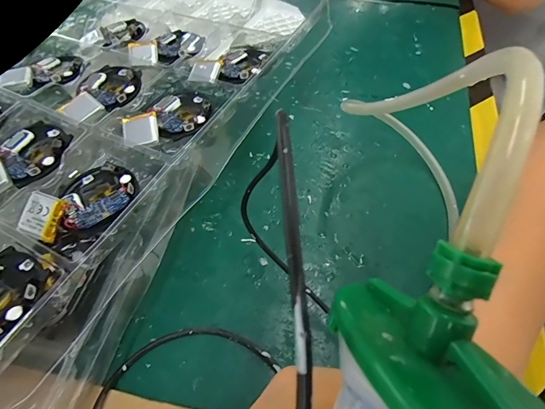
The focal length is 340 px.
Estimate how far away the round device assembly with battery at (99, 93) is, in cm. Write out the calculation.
Edge pixels: (59, 112), (141, 72)
Physical size: about 6.2 cm
Size in the image = sqrt((141 - 59)^2 + (112 - 72)^2) = 91 px
Distance from the camera = focal length * physical size / size in the image = 340 * 6.2 / 91 = 23.2 cm
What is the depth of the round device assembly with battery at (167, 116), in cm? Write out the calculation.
Edge pixels: (121, 125), (212, 112)
Physical size: about 5.8 cm
Size in the image = sqrt((212 - 121)^2 + (125 - 112)^2) = 92 px
Distance from the camera = focal length * physical size / size in the image = 340 * 5.8 / 92 = 21.4 cm
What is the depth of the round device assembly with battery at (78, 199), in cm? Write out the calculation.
Edge pixels: (18, 228), (134, 176)
Physical size: about 6.6 cm
Size in the image = sqrt((134 - 18)^2 + (228 - 176)^2) = 127 px
Distance from the camera = focal length * physical size / size in the image = 340 * 6.6 / 127 = 17.7 cm
